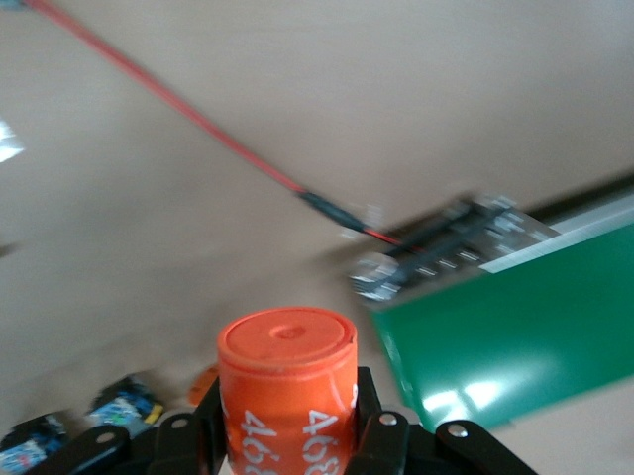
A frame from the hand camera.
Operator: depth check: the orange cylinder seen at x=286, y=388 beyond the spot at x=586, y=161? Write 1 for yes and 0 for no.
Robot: 0
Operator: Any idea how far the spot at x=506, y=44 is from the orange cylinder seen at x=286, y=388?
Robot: 26.8 centimeters
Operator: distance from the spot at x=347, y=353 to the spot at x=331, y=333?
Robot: 0.9 centimeters
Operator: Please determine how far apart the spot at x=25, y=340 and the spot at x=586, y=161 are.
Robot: 46.7 centimeters
